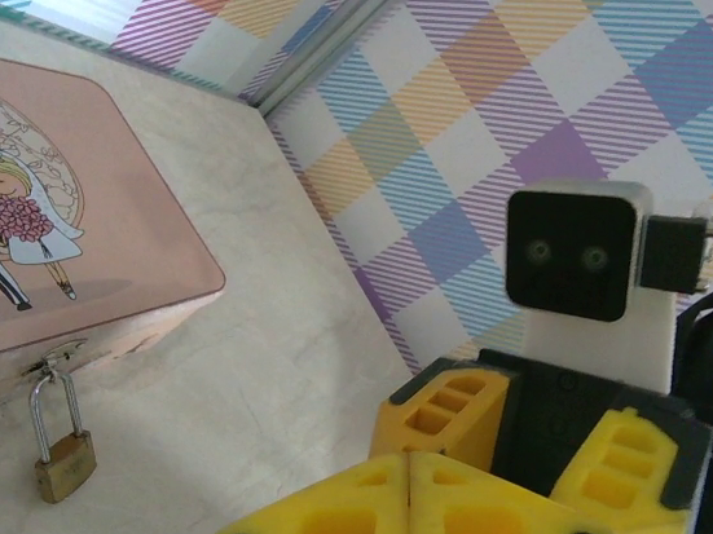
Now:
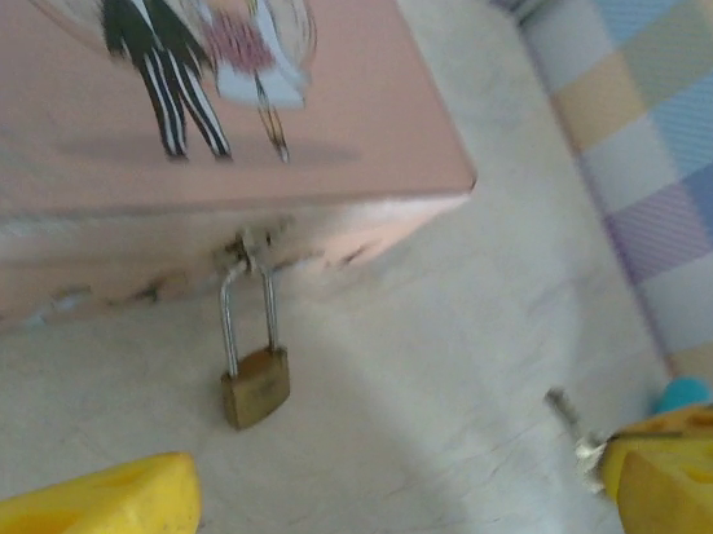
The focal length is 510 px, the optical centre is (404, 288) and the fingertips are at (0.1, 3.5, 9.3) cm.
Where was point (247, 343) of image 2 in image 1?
[55, 433]
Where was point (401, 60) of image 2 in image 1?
[155, 198]
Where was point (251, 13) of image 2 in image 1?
[28, 191]
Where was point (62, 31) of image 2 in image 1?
out of view
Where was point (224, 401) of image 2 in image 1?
[39, 483]
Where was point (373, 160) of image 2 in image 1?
[141, 283]
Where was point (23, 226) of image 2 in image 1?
out of view
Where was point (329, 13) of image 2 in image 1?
[91, 174]
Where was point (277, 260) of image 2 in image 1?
[73, 365]
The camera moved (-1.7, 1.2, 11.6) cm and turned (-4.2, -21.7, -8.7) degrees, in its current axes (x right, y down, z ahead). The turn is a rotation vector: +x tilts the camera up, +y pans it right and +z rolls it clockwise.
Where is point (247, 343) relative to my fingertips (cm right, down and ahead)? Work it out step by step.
Same point in image 1: (55, 433)
Lens distortion: too large to triangulate
Depth ≈ 23.4 cm
Right of the camera = (x − centre x) × depth / focal length = (247 − 404) × 23.4 / 510 = -7.2 cm
Down from the camera = (y − centre y) × depth / focal length = (343 − 288) × 23.4 / 510 = 2.5 cm
Offset = (right, down, depth) − fingertips = (-7.2, 2.5, 23.4) − (0.1, 3.5, 9.3) = (-7.3, -1.0, 14.1) cm
Would closing now pinch that exact spot? no
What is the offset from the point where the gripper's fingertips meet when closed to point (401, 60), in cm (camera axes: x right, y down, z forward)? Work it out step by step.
Same point in image 1: (155, 198)
Lens distortion: small
Corrected for the turn = (155, 198) rotated by (4.2, 21.7, 8.7) degrees = (380, 149)
Shift in y = 149 − 60 = 89 px
Pixels from centre = 149 − 288 = -139 px
Depth = (focal length × move down − pixels from centre × move ahead) / shift = (510 × 1.2 − (-139) × 11.6) / 89 = (612 − (-1612.4)) / 89 = 2224.4 / 89 = 25.0 cm
Right of the camera ≈ -0.1 cm
Down from the camera ≈ -11.3 cm
Offset = (right, down, depth) − fingertips = (-0.1, -11.3, 25.0) − (0.1, 3.5, 9.3) = (-0.2, -14.8, 15.7) cm
Would closing now pinch that exact spot? no
